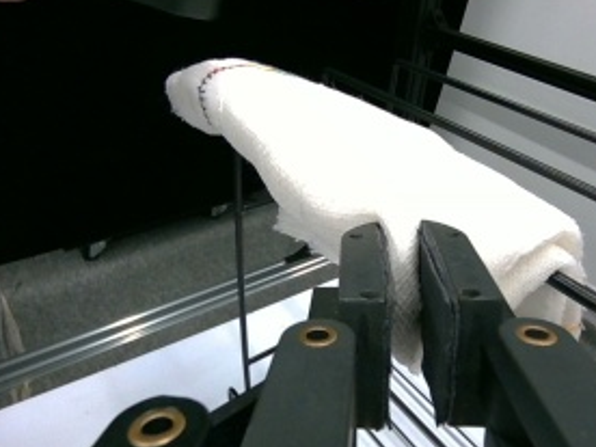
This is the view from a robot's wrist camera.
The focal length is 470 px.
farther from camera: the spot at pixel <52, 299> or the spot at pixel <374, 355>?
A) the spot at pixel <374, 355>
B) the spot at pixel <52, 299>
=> B
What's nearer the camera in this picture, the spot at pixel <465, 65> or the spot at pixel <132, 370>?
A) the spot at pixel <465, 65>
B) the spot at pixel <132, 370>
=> B
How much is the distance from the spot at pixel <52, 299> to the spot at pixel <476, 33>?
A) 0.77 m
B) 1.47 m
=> B
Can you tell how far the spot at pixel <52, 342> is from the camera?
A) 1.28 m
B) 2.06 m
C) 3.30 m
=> A
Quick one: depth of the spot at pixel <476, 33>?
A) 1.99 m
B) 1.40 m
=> B
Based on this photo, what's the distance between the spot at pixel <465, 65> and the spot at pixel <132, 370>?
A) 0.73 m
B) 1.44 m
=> B
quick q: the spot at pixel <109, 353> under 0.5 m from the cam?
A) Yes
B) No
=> B
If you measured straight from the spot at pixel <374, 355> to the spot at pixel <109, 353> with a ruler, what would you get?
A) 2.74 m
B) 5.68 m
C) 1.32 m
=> C
